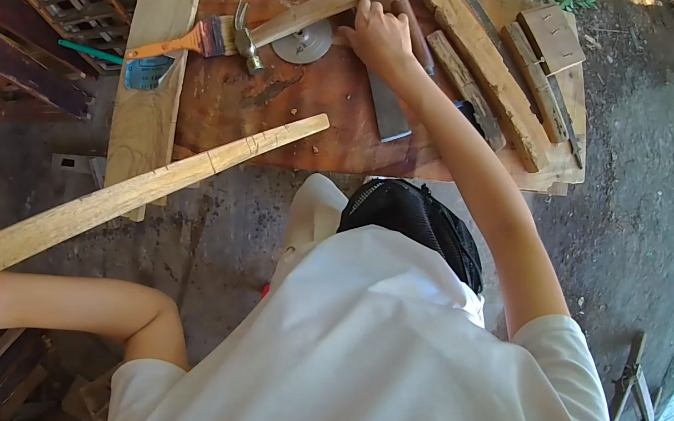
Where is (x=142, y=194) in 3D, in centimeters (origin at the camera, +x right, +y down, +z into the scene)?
(-13.3, -0.9, 20.8)

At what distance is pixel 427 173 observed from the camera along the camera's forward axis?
487 mm

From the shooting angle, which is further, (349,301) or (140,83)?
(140,83)

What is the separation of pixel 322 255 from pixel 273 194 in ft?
3.50

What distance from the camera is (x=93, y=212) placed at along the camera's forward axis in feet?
0.57

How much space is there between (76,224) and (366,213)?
353 mm

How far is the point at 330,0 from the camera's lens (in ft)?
1.35

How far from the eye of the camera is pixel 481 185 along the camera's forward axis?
35.5 centimetres

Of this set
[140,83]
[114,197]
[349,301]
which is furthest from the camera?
[140,83]

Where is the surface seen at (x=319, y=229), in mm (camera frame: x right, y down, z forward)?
(-27, 30, 538)

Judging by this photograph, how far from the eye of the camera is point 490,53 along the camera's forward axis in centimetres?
42.7

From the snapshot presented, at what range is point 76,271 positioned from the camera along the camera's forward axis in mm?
1541

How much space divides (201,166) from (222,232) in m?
1.25

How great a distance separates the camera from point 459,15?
1.394 ft

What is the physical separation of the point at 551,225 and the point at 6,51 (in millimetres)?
2527

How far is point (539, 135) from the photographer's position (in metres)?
0.43

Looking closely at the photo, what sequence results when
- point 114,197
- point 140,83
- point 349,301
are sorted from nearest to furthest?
point 114,197
point 349,301
point 140,83

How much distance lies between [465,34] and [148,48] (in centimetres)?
48.5

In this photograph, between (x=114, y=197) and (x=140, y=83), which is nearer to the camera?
(x=114, y=197)

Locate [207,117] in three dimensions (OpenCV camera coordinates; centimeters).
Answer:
(-20.2, -14.5, 49.4)

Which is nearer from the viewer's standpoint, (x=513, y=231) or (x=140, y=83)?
(x=513, y=231)

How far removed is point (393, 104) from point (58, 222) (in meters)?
0.43

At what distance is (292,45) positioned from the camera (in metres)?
0.47
